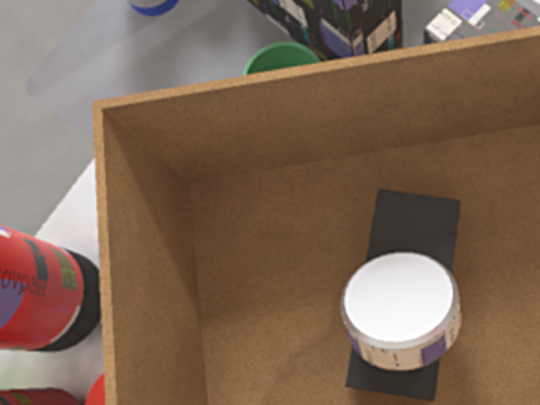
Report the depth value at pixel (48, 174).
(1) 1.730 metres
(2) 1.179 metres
(2)
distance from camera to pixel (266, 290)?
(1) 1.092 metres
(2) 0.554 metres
(2)
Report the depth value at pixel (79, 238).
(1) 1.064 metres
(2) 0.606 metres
(2)
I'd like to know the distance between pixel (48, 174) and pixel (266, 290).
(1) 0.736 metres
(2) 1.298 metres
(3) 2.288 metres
(1)
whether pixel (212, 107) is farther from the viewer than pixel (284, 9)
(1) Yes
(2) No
(2)
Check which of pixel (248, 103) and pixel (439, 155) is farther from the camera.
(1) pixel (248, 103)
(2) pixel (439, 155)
(2)
